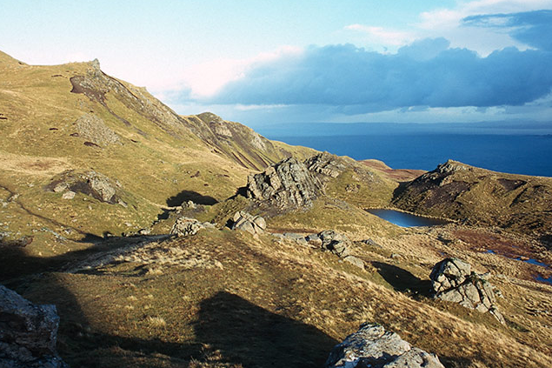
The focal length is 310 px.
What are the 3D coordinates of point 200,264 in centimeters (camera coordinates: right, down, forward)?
(-750, 800, 3122)

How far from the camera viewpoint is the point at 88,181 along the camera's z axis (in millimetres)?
62007

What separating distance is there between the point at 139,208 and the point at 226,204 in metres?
19.6

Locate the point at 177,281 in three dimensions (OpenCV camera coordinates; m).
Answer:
(-8.09, 8.08, 26.00)

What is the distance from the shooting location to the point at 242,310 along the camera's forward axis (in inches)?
921

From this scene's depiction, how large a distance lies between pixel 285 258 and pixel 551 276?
205 feet

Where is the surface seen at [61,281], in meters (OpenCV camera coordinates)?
(-15.98, 7.28, 23.60)

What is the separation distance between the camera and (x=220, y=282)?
2735 cm

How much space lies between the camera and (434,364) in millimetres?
13419

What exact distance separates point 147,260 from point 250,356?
1917 centimetres

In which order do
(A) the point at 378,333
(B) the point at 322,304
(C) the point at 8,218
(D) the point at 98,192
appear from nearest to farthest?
(A) the point at 378,333 → (B) the point at 322,304 → (C) the point at 8,218 → (D) the point at 98,192

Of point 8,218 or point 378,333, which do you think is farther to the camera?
point 8,218

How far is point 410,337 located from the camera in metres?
23.3

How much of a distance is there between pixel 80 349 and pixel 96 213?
46.8 meters

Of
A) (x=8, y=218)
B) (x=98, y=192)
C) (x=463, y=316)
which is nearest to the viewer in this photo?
(x=463, y=316)

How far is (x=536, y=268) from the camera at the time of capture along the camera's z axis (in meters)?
66.9

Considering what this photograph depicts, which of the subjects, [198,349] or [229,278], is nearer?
[198,349]

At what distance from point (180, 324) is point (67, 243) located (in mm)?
30786

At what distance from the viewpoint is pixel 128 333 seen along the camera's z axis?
688 inches

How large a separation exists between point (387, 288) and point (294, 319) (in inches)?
678

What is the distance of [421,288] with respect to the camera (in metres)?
36.5

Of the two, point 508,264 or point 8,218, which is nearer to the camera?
point 8,218

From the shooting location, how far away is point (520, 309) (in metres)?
38.9
